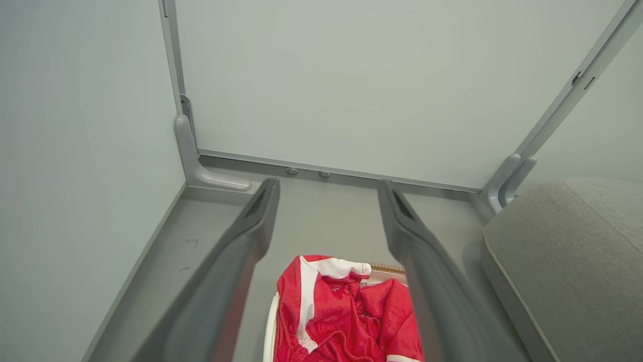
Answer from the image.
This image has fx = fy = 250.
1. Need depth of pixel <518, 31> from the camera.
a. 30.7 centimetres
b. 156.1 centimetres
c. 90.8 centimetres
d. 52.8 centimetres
d
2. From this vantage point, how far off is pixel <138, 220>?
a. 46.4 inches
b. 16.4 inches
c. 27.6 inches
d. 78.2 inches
b
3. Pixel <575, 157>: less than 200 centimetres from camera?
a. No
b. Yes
b
